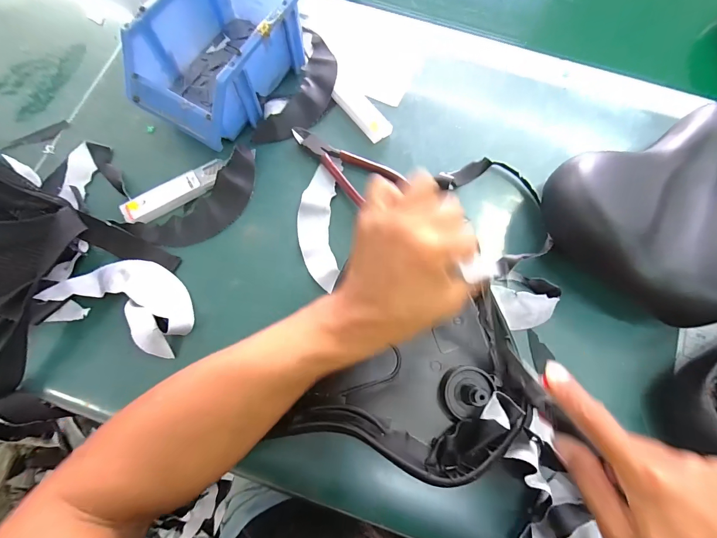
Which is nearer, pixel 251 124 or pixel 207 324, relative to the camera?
pixel 207 324

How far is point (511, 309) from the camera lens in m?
0.323

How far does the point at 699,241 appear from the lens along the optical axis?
275 mm

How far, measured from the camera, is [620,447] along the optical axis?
182 mm

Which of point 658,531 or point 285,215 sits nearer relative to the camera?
point 658,531

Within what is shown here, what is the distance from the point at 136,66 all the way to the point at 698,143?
1.797 ft

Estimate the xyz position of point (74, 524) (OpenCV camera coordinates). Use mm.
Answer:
(-145, 130, 172)

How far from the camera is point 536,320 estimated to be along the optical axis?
1.038 feet

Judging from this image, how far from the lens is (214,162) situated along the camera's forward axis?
1.172 ft

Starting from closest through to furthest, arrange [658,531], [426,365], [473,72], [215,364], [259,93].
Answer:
[658,531]
[215,364]
[426,365]
[259,93]
[473,72]

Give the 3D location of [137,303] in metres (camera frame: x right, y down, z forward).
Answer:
(-0.199, 0.031, 0.304)

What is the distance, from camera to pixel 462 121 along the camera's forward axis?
390 mm

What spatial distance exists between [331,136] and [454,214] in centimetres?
21.5

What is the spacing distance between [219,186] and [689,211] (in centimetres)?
43.1

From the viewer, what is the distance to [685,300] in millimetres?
277

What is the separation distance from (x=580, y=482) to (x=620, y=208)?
216 mm

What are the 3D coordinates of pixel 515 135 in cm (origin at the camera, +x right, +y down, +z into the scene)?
(18.0, -15.3, 38.8)

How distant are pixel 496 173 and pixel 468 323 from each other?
0.177m

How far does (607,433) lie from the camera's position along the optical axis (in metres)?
0.190

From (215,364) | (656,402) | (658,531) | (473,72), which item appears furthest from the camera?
(473,72)

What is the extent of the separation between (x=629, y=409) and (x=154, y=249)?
1.578 ft

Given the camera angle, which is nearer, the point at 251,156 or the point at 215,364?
the point at 215,364

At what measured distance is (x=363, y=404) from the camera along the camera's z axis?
266 millimetres
